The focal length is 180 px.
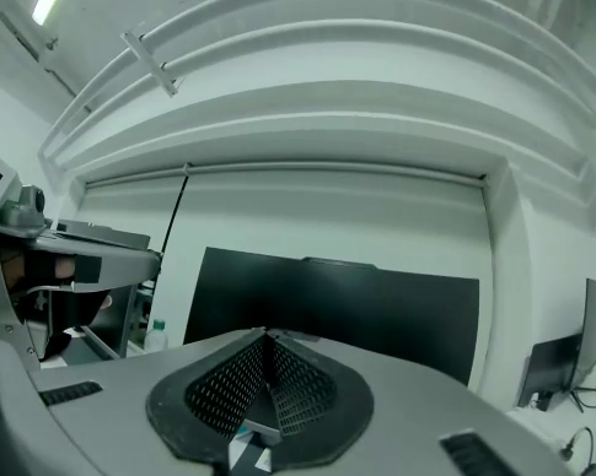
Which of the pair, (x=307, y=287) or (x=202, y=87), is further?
(x=202, y=87)

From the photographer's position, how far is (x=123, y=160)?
0.94 m

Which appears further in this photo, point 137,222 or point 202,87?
point 137,222

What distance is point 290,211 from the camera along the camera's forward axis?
86.5cm

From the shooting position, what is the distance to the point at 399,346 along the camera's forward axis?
0.25 meters

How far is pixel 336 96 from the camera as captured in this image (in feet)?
2.47

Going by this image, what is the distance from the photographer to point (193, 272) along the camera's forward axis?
2.702ft

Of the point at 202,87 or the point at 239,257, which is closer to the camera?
the point at 239,257

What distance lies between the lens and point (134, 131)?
90.9 cm

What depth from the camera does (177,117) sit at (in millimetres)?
851

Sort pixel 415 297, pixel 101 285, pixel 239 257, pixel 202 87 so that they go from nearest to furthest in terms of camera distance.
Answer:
pixel 101 285 → pixel 415 297 → pixel 239 257 → pixel 202 87

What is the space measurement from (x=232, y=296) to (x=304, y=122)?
77.9 centimetres

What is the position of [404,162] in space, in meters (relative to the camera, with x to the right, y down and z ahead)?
(0.532, -0.364, 0.837)

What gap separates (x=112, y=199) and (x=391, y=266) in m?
2.06

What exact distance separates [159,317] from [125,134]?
4.413 feet

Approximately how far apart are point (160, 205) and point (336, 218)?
1075 mm

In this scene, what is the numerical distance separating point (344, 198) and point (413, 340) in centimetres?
69.4

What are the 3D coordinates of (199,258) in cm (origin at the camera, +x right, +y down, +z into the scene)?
(-48.9, 10.4, 84.3)

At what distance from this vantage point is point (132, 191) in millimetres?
1084

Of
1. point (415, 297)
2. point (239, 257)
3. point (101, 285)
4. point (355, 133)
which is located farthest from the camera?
point (355, 133)

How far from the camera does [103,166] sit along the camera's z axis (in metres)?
0.98

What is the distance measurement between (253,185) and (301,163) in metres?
0.27

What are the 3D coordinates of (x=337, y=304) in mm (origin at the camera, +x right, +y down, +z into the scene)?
(64, 105, 287)
